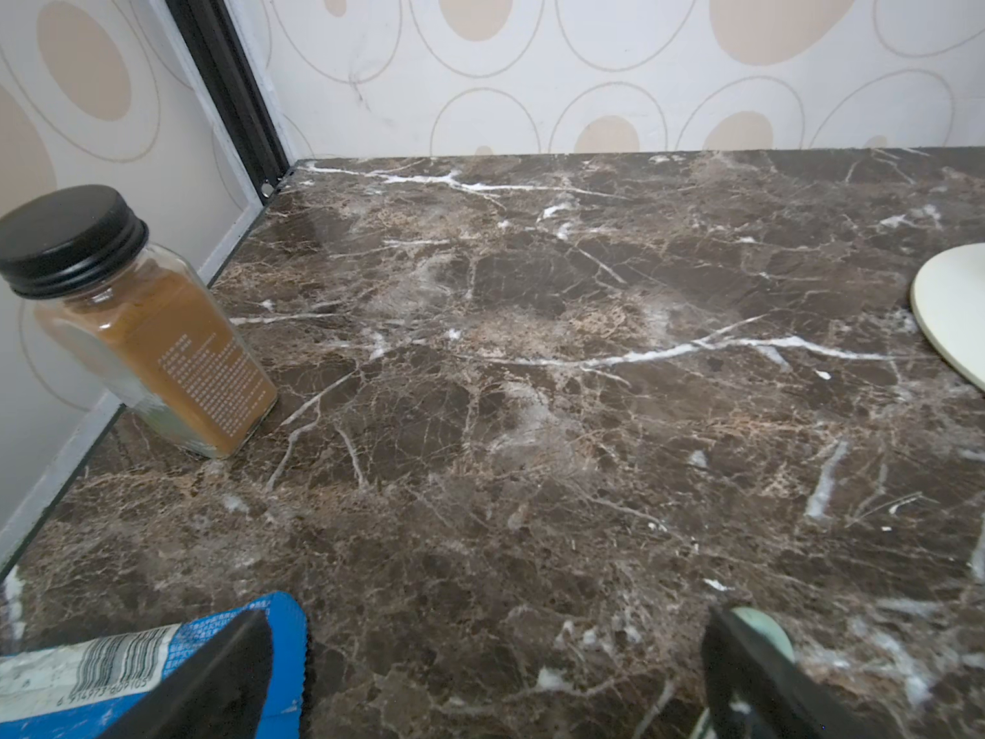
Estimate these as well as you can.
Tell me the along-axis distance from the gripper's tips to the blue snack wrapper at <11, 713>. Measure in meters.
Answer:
The gripper's remaining advance to be level with the blue snack wrapper at <11, 713> is 0.019 m.
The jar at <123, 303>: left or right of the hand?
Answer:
To center on the jar at <123, 303>, the arm must translate left.
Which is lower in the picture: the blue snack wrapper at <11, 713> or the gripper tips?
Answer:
The blue snack wrapper at <11, 713> is lower in the picture.
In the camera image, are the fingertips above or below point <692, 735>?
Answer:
The fingertips appear above point <692, 735> in the camera image.
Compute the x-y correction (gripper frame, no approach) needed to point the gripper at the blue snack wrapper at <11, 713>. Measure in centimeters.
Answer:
In the gripper frame, pointing the fingers straight at the blue snack wrapper at <11, 713> calls for a shift of 15.6 cm to the left and 6.6 cm down.
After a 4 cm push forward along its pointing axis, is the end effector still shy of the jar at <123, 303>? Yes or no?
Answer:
yes
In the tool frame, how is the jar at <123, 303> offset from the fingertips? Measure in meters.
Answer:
Measured from the fingertips in gripper coordinates, the jar at <123, 303> lies 0.125 m to the left, 0.045 m up and 0.083 m forward.
